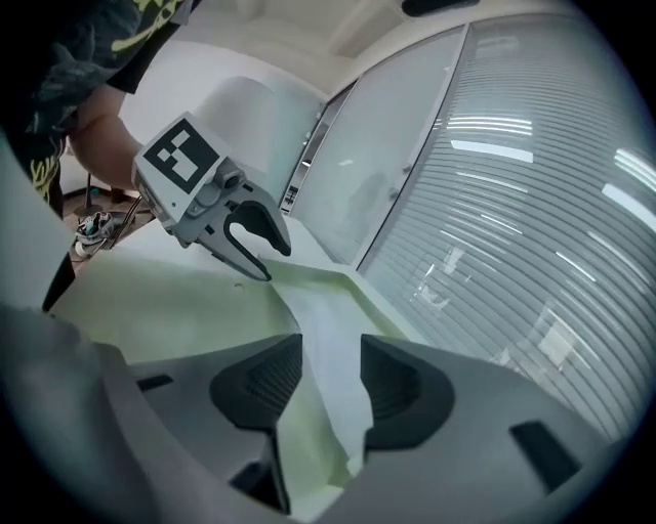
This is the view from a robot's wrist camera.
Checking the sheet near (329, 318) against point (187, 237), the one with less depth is point (187, 237).
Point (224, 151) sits 11.2 centimetres from the camera.
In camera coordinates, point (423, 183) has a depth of 35.5 centimetres.
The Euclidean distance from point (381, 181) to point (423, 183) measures 15.9 centimetres.
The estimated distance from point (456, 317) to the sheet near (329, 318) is 25.3 centimetres.
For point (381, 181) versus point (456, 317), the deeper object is point (381, 181).
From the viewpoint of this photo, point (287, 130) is 138.3 centimetres away.
